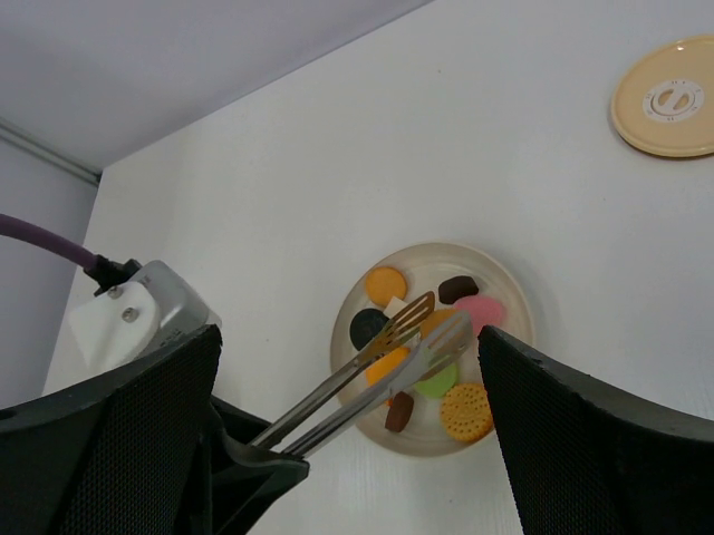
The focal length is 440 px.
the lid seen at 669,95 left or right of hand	right
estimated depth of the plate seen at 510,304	0.377 metres
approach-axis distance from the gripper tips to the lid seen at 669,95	0.271 metres
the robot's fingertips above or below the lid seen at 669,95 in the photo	below
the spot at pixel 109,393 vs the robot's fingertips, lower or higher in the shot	lower
